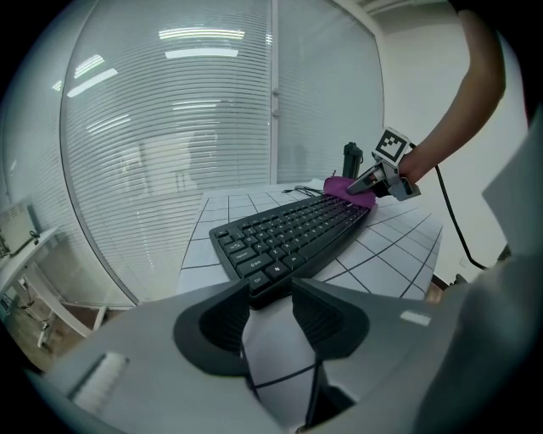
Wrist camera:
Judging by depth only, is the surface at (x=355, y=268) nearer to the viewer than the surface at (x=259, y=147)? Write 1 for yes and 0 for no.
1
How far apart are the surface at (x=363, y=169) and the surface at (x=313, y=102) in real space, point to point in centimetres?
About 67.9 centimeters.
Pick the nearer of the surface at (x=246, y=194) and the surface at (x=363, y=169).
The surface at (x=246, y=194).
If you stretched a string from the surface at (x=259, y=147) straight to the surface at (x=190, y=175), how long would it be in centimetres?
About 33.1 centimeters.
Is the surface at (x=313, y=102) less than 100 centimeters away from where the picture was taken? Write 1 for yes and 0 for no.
1
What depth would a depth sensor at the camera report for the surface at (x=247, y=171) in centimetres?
About 57.3 centimeters.
